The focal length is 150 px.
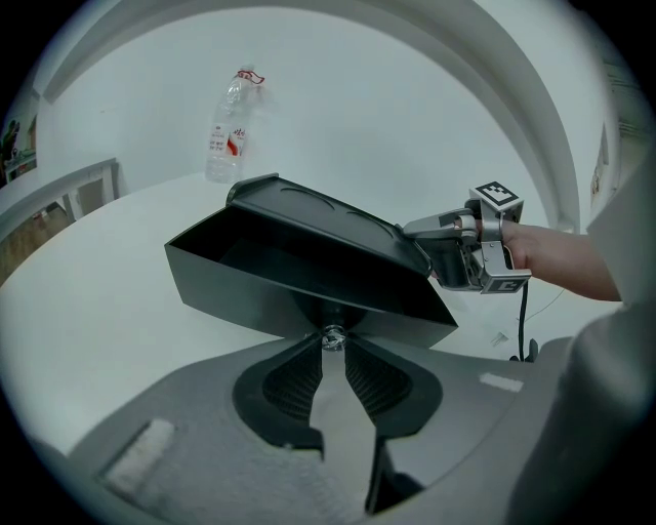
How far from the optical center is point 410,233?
0.21 m

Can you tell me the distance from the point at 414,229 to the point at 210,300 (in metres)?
0.26

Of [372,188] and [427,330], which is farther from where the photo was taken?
[372,188]

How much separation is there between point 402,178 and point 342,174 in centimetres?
17.5

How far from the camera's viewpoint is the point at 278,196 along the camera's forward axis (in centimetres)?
16.7

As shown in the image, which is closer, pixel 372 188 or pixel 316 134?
pixel 316 134

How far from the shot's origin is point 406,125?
30.8 cm

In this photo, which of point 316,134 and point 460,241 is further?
point 316,134

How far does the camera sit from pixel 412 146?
0.34 m

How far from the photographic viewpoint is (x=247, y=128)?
0.29 meters

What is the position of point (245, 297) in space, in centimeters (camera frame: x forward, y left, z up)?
(10.2, 6.0, -2.7)

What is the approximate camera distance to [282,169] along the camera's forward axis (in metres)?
0.38

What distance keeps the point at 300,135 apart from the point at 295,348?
17.91 inches

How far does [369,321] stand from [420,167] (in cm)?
47.2

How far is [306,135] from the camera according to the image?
0.34 meters

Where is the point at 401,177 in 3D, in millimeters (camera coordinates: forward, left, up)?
(394, -209, 240)

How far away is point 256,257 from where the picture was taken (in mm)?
161

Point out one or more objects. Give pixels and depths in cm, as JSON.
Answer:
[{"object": "drawer", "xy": [256, 268], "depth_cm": 15.5}, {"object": "small shiny knob", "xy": [330, 335], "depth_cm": 10.4}]
